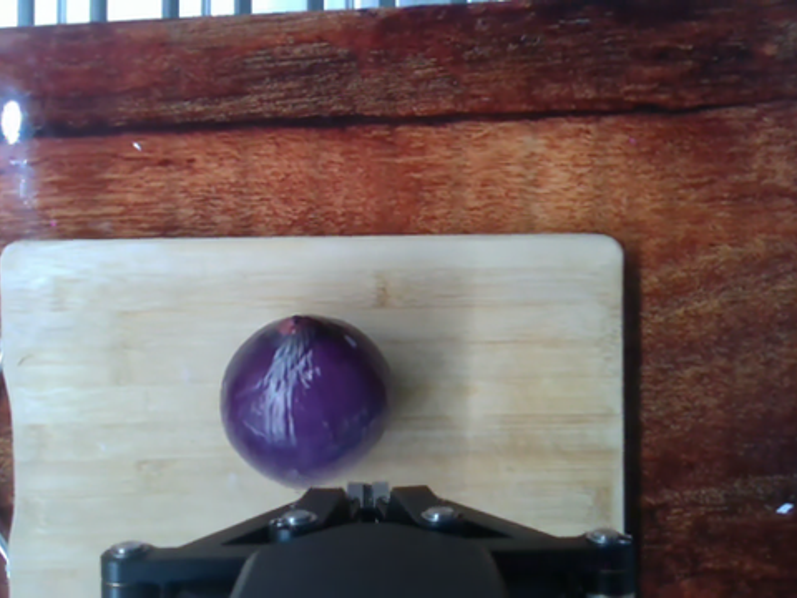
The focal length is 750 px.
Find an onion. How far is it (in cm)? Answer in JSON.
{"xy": [306, 376], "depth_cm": 33.8}
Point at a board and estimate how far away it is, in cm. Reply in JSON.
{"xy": [487, 313], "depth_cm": 40.9}
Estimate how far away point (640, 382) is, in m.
0.429
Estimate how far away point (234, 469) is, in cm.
40.9
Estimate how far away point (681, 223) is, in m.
0.426
